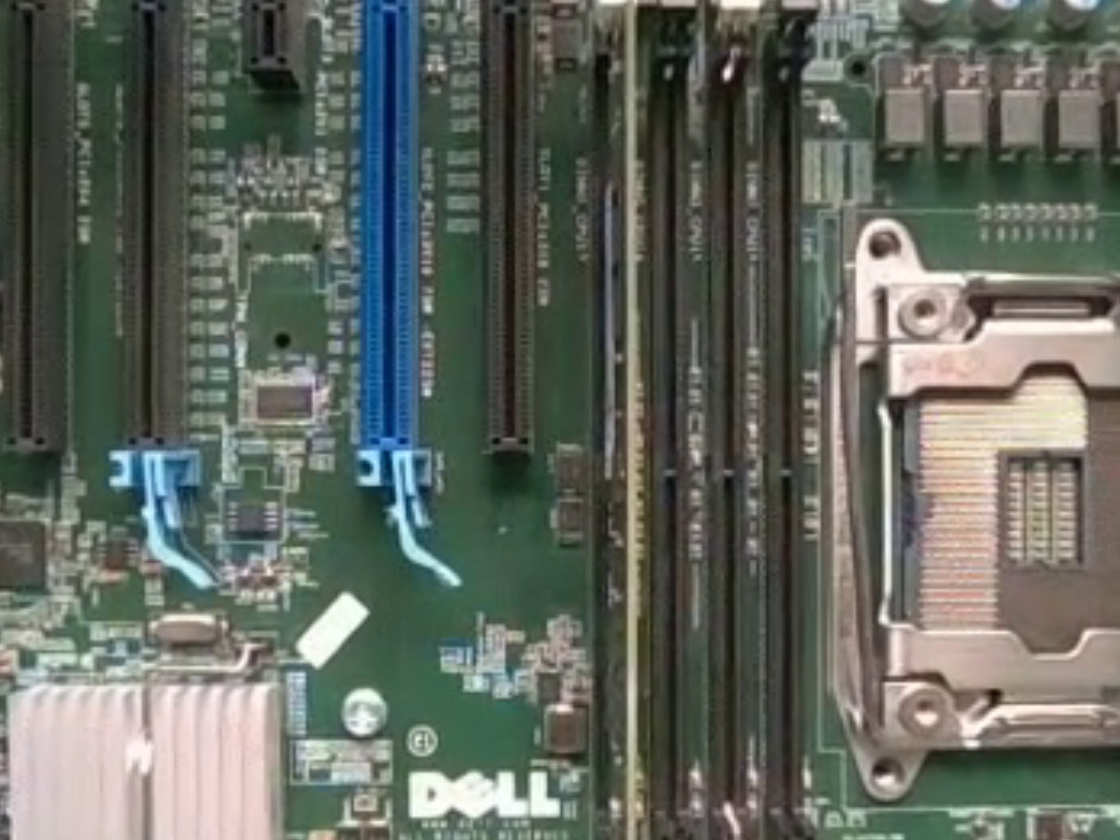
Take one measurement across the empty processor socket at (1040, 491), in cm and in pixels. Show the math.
Actual size ≈ 8.3 cm
Edge pixels: (1038, 279), (1044, 749)
Apparent size = √((1044 − 1038)² + (749 − 279)²) = 470 px
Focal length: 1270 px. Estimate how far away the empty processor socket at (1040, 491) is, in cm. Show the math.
Depth = focal length × actual size ÷ apparent size = 1270 × 8.3 ÷ 470 = 22.4 cm
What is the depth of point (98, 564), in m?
0.22
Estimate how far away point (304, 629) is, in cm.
22.4
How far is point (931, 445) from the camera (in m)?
0.23
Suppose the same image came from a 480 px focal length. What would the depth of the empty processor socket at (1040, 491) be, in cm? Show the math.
Depth = focal length × actual size ÷ apparent size = 480 × 8.3 ÷ 470 = 8.5 cm
